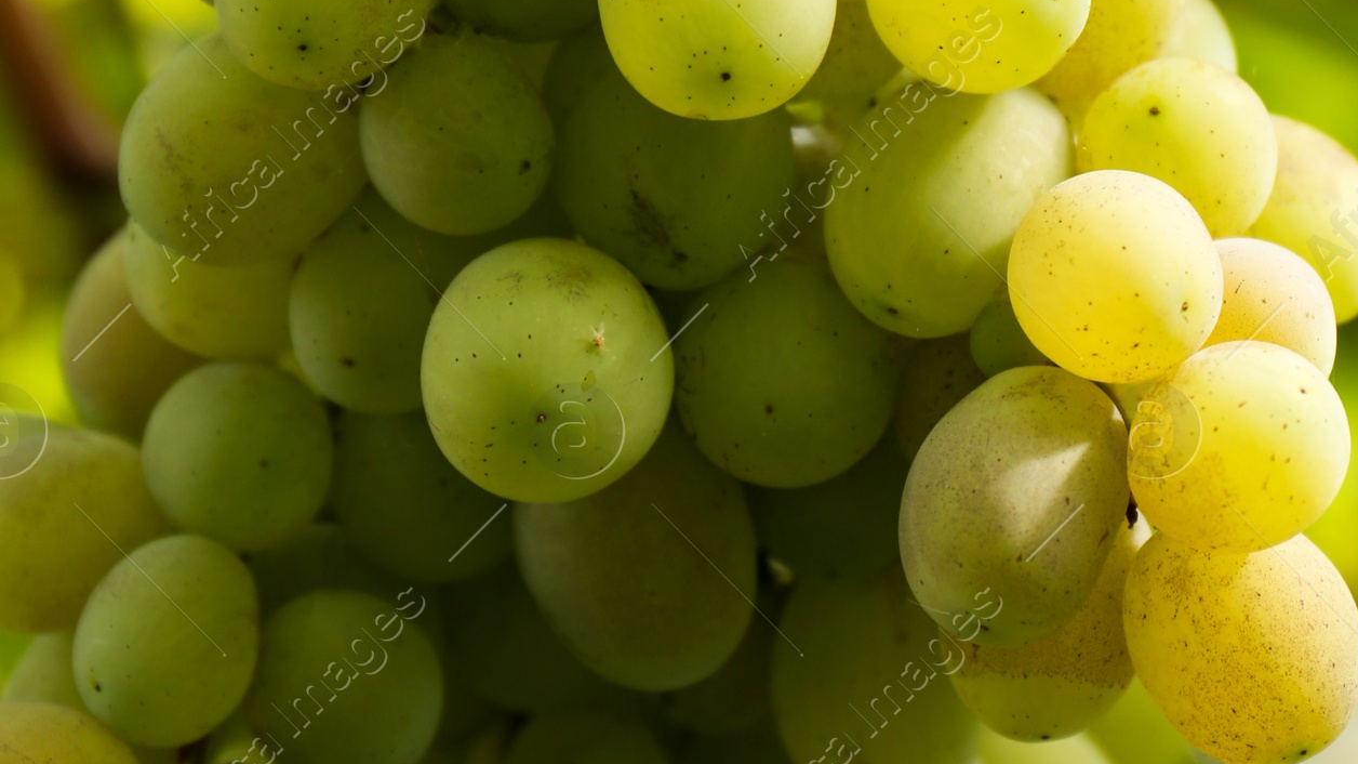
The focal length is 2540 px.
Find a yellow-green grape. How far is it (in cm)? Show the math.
Pixel: (1015, 506)
Edge pixels: (960, 642), (1064, 373)
Apparent size = √((1064 − 960)² + (642 − 373)²) = 288 px
Real size ≈ 2.1 cm
Distance from the camera = focal length × real size ÷ apparent size = 2540 × 2.1 ÷ 288 = 18.5 cm
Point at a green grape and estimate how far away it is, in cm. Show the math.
Pixel: (647, 568)
Edge pixels: (574, 646), (730, 477)
Apparent size = √((730 − 574)² + (646 − 477)²) = 230 px
Real size ≈ 1.8 cm
Distance from the camera = focal length × real size ÷ apparent size = 2540 × 1.8 ÷ 230 = 19.9 cm
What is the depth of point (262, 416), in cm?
20.9
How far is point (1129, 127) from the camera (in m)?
0.201
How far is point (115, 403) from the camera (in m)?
0.229
